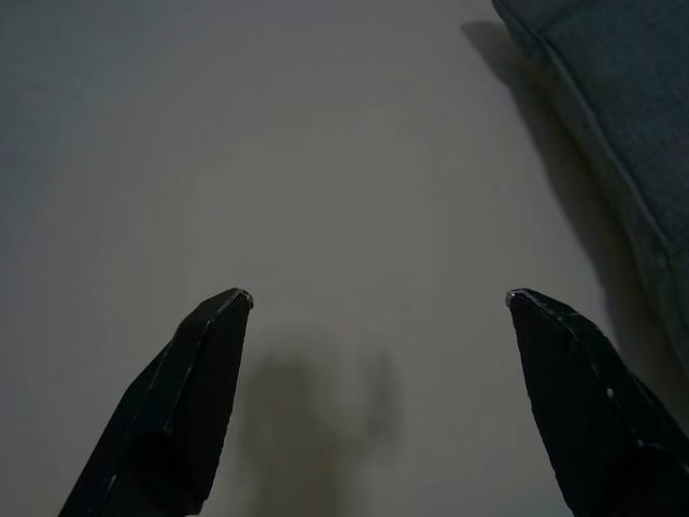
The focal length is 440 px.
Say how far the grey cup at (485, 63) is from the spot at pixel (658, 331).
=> This image doesn't seem to have a grey cup in it.
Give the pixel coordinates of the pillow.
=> (614, 108)
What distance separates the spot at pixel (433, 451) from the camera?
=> The spot at pixel (433, 451) has a depth from the camera of 0.258 meters.
